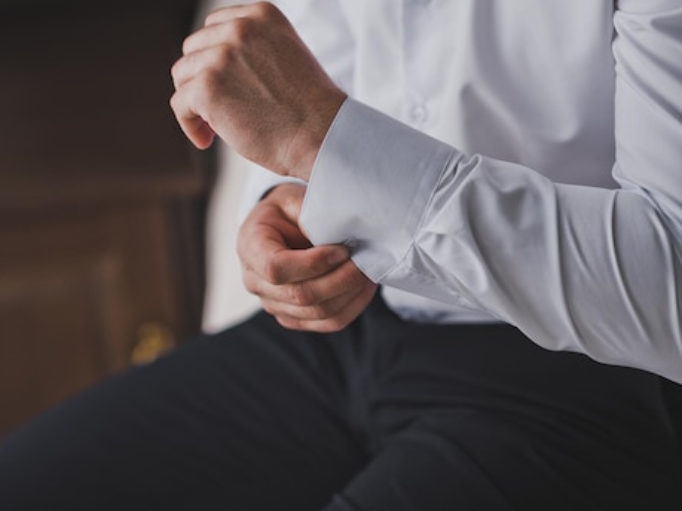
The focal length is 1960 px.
gripper aperture needed for the shirt cuff seen at (372,186) (m)?
0.08
Could you estimate how far the shirt cuff seen at (372,186) is from the camera (m)?
1.24
